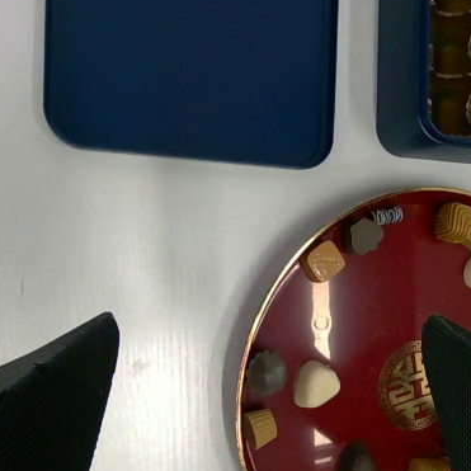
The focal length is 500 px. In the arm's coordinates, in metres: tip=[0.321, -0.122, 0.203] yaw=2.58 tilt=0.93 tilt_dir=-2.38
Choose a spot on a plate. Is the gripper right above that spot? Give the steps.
Plate: at (381, 310)
Spot straight below the gripper: (178, 299)
Offset right in the picture ≈ 0.150 m
Offset up in the picture ≈ -0.010 m
Picture right, in the arm's axes = (cos(yaw), sin(yaw)) = (cos(2.58), sin(2.58)) = (-0.846, 0.533)
Picture up, in the arm's axes = (-sin(yaw), cos(yaw)) = (-0.533, -0.846)
Move = offset right × picture right + offset up × picture up = 0.150 × (-0.846, 0.533) + (-0.010) × (-0.533, -0.846) = (-0.122, 0.088) m
Target = tip + move = (0.321, -0.122) + (-0.122, 0.088) = (0.199, -0.034) m
Length of the move = √((-0.122)² + 0.088²) = 0.150 m
Lined up (within 0.02 m)? 0.150 ≥ 0.02, so no
